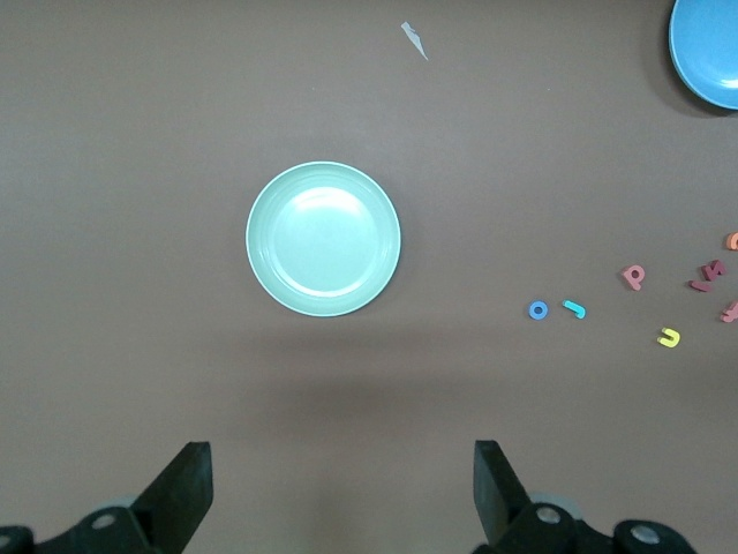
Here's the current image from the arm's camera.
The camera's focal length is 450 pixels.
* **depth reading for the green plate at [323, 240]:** 0.590 m.
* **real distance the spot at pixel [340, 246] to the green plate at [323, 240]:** 0.024 m.
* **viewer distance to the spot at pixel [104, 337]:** 0.609 m.
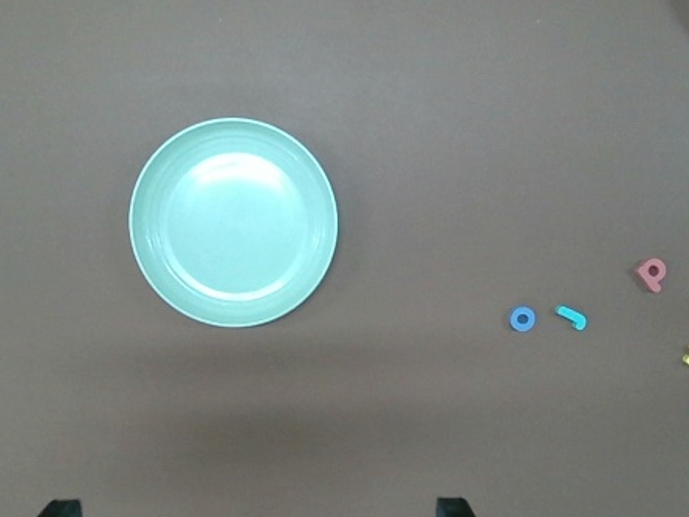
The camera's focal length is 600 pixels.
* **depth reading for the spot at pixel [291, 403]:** 0.607 m.
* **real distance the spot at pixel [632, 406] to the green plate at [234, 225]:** 0.449 m.
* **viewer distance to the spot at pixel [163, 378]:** 0.595 m.
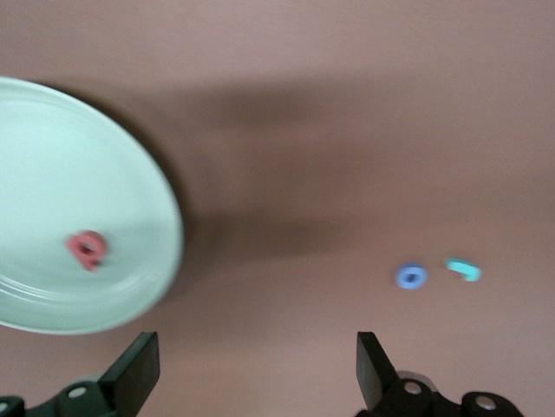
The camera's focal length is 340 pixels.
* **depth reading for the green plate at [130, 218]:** 0.258 m.
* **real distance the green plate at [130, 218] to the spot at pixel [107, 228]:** 0.021 m.
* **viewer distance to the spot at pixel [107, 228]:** 0.260 m.
